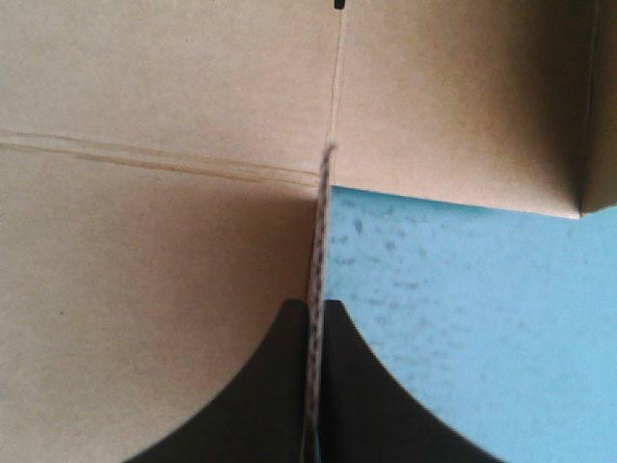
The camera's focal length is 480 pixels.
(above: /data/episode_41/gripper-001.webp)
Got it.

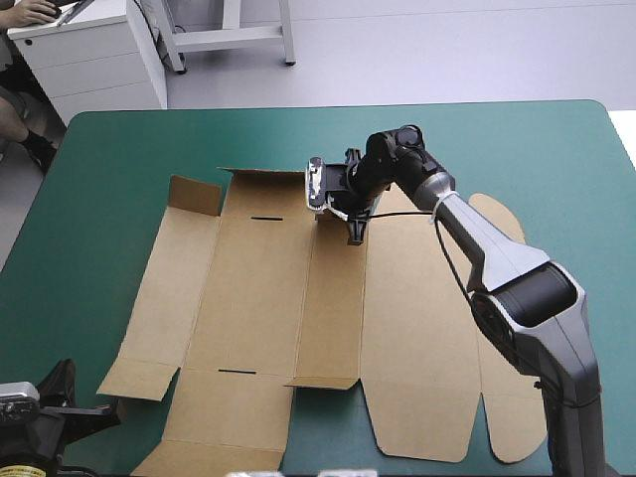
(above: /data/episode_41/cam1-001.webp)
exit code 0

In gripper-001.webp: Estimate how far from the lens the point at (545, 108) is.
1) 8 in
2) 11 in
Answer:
1
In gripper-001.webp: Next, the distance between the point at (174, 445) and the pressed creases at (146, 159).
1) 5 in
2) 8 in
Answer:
1
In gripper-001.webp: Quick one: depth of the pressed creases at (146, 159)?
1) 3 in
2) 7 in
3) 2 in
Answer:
2
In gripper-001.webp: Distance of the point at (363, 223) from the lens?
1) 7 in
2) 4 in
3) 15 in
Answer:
1
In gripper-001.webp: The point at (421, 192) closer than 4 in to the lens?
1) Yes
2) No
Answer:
2
